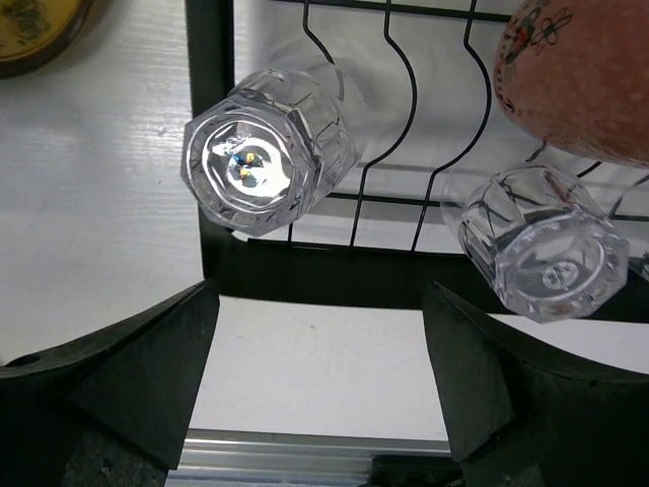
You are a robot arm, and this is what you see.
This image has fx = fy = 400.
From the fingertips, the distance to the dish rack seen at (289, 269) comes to six centimetres.
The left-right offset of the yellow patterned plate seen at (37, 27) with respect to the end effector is fourteen centimetres left.
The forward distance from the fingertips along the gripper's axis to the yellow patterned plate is twelve centimetres.
